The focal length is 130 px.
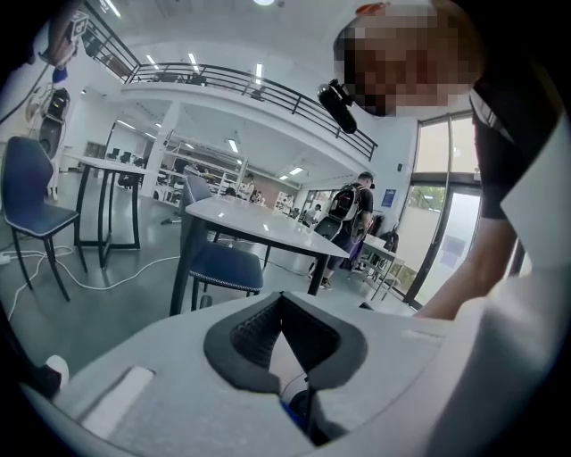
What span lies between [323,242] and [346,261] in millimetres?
2724

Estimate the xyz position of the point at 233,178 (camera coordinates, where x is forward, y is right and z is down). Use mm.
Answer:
(2988, -1189, -1155)

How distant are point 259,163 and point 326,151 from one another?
2.532m

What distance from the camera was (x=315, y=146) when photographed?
2905mm

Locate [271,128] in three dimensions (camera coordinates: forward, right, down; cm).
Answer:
(267.3, -26.5, -223.3)

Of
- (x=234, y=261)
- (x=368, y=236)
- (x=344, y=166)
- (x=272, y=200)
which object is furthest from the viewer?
(x=272, y=200)

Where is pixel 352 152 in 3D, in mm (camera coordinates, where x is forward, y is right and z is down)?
(3025, 1819, -1948)

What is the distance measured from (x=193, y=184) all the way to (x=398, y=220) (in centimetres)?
341.4

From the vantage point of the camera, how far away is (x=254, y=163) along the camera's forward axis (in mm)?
4558

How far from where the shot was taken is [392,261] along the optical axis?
1675mm

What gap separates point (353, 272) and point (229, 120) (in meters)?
4.637

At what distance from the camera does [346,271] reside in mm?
2772

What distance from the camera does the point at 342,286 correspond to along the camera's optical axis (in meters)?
1.954

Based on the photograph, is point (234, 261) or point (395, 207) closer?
point (234, 261)

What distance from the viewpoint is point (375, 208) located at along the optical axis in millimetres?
3065

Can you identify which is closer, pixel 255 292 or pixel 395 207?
pixel 255 292

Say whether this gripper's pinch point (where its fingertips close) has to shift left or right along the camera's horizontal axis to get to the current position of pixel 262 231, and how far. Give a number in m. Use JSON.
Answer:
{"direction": "left", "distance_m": 0.071}

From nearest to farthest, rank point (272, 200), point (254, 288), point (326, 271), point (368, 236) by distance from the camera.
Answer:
point (254, 288), point (326, 271), point (368, 236), point (272, 200)

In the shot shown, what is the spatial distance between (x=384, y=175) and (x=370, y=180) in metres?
2.288

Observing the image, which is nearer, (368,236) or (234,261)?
(234,261)

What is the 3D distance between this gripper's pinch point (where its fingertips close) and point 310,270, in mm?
2061

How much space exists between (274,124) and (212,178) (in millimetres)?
1862

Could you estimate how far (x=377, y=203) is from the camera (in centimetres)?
301.6

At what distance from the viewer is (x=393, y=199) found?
2.648 meters

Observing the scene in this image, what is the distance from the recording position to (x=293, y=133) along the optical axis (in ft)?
8.951

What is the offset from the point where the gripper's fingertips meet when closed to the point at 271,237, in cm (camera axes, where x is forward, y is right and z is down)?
(27.6, -4.2, -2.0)

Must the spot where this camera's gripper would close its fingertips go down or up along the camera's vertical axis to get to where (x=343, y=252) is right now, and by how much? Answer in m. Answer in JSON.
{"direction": "down", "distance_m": 0.062}
